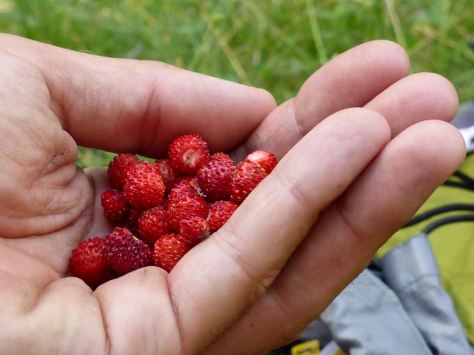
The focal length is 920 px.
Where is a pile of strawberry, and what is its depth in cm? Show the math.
Pixel: (166, 206)
Edge pixels: (71, 269), (266, 151)
Size in pixels = √((266 − 71)² + (269 − 151)²) = 228 px
Physical size ≈ 5.4 cm
Distance from the camera = focal length × physical size ÷ size in pixels = 920 × 5.4 ÷ 228 = 21.8 cm
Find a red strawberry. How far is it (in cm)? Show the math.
Pixel: (91, 262)
Edge pixels: (86, 240), (95, 286)
Size in pixels = √((95 − 86)² + (286 − 240)²) = 47 px
Physical size ≈ 1.1 cm
Distance from the camera = focal length × physical size ÷ size in pixels = 920 × 1.1 ÷ 47 = 21.5 cm
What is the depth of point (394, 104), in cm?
19.9
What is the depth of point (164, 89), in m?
0.230
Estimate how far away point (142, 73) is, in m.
0.230
